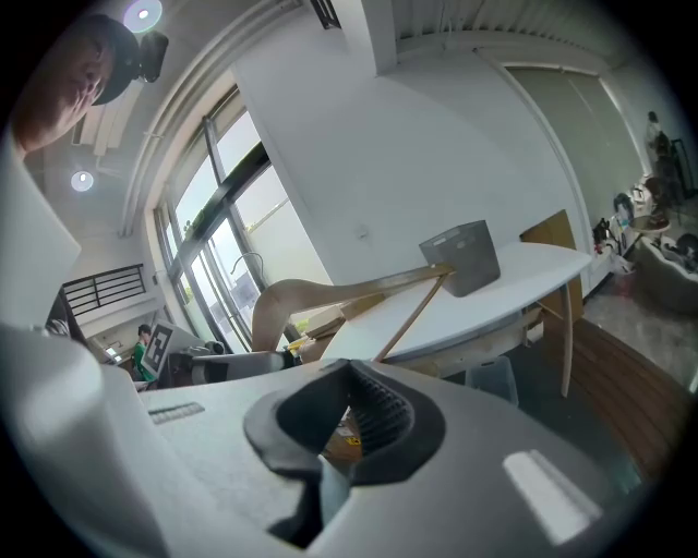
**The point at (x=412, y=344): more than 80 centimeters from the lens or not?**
nope

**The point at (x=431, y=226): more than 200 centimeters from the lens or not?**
nope

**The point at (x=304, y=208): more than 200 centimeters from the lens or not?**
nope

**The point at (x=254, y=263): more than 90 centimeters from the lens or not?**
yep

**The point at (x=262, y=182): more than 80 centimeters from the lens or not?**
yep

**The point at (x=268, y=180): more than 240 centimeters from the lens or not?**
nope

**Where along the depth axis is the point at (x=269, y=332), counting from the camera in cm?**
16.8

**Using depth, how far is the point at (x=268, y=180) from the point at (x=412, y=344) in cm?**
206.2

